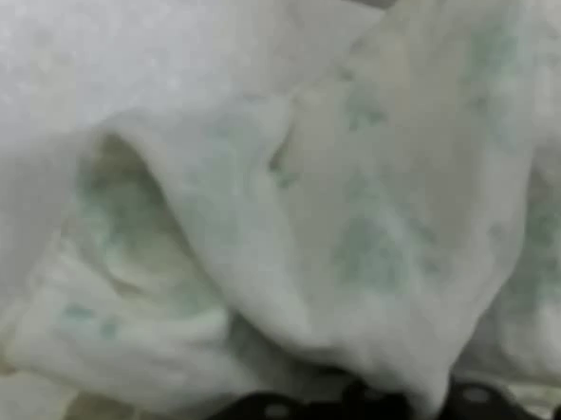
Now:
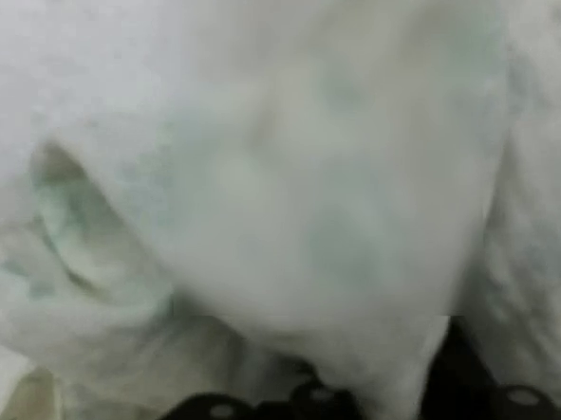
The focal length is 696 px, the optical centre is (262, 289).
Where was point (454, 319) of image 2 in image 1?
moved
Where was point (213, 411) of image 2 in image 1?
on the gripper
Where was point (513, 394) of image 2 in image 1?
on the gripper
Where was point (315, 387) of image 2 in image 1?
on the gripper
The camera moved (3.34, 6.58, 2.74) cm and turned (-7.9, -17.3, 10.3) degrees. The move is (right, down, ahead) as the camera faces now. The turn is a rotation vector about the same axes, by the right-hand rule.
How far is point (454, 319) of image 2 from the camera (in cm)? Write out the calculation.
Same point in image 1: it moved, so can't triangulate
Depth by eye ≈ 15.0 cm
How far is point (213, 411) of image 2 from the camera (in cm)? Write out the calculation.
Same point in image 1: it moves with the camera, so can't triangulate
Depth by eye ≈ 11.9 cm
